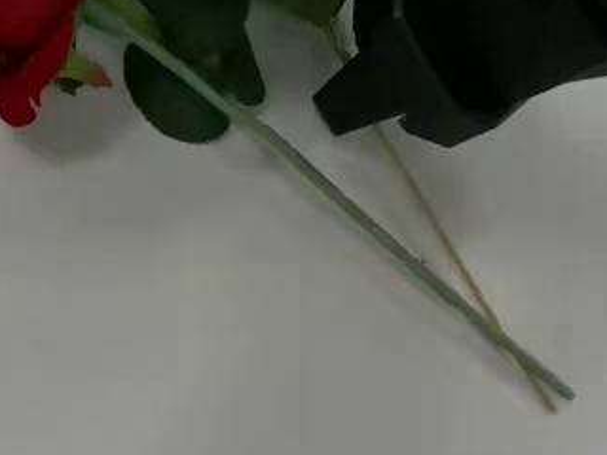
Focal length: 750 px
I'm wondering whether the dark leaf near (169, 105) is less wide than 4.9 centimetres. Yes or no?
=> Yes.
What's the overall length of the dark leaf near (169, 105)? Use cm.
=> 4.4
